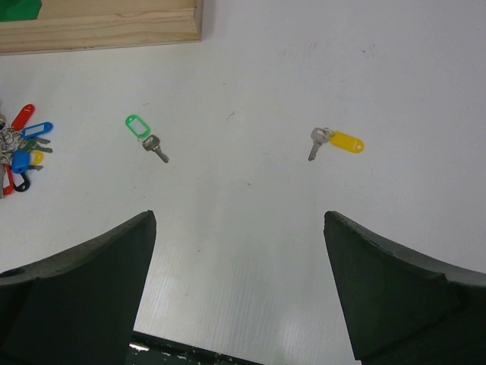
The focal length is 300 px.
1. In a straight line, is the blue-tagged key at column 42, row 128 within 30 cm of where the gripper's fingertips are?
No.
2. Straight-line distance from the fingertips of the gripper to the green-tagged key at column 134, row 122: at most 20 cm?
No.
